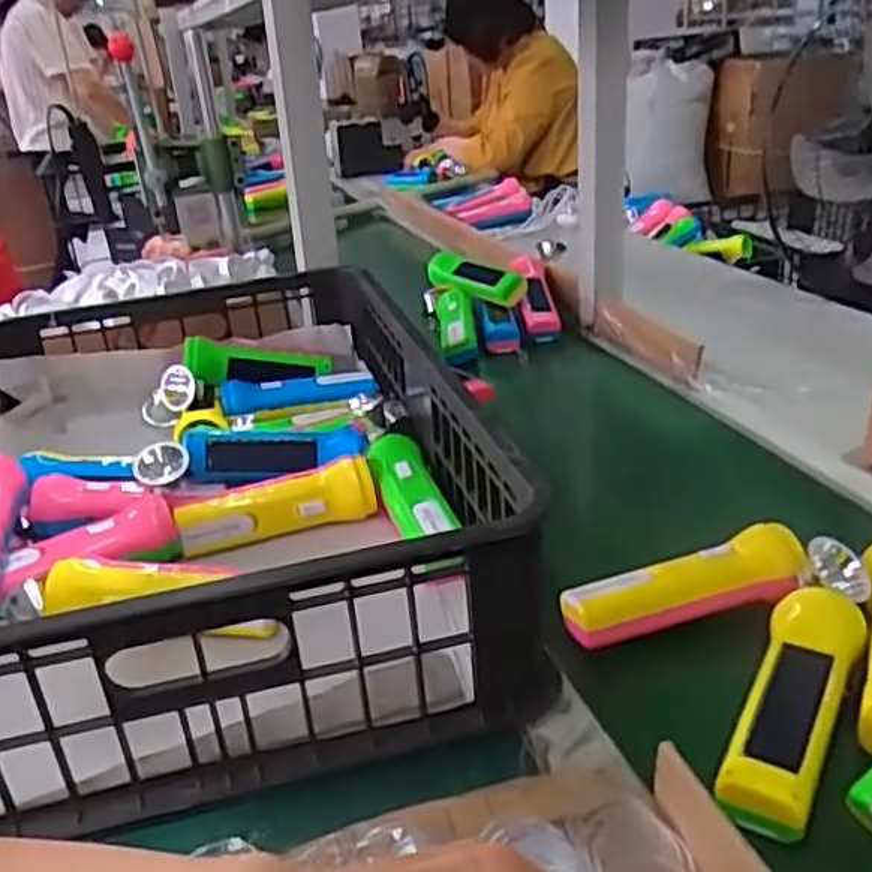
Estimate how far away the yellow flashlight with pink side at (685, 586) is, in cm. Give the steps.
Edges: (567, 629), (804, 549)
Actual size ≈ 16.5 cm
Size in the image = sqrt((804 - 567)^2 + (629 - 549)^2) = 250 px
Focal length ≈ 890 px
Depth = focal length * actual size / size in the image = 890 * 16.5 / 250 = 58.7 cm
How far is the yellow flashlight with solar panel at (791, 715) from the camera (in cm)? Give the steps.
Edges: (831, 590), (750, 832)
Actual size ≈ 14.0 cm
Size in the image = sqrt((831 - 750)^2 + (832 - 590)^2) = 255 px
Depth = focal length * actual size / size in the image = 890 * 14.0 / 255 = 48.9 cm
